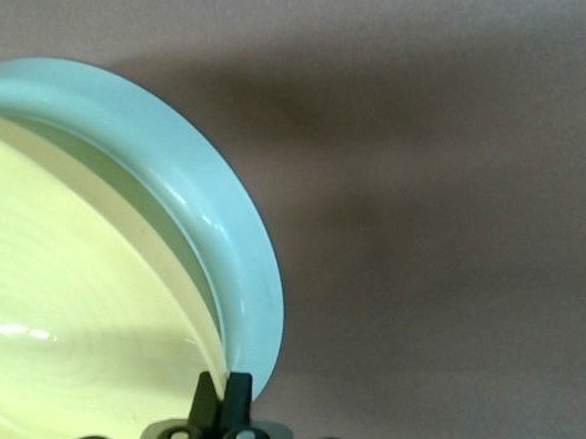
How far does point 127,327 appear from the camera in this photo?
0.15 meters

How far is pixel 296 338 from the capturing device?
0.612ft

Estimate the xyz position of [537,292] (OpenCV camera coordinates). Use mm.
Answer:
(76, 23, 154)

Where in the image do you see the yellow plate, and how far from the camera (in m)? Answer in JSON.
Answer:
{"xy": [21, 299], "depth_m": 0.158}

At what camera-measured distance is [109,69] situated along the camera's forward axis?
0.545 ft

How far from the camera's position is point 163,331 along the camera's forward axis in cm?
15.3

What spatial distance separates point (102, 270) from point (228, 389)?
53 millimetres

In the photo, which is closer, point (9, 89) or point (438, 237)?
point (9, 89)

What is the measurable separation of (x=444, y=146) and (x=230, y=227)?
69 millimetres

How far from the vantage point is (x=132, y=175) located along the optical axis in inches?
5.31

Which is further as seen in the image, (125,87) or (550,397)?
(550,397)

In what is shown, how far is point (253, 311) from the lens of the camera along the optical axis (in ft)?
0.52

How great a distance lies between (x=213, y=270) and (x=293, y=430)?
0.322 feet

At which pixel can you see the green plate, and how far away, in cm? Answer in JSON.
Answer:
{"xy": [8, 262], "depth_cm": 14.9}

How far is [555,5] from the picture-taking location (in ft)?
0.42

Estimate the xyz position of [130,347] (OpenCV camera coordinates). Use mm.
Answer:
(-56, 44, 160)

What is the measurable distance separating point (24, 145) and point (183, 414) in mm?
110

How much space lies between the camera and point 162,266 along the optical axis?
0.13m
